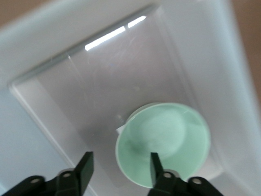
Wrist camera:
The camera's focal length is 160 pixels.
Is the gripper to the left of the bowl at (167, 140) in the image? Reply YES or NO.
YES
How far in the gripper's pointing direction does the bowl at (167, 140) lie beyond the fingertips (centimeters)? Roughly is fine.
approximately 8 cm
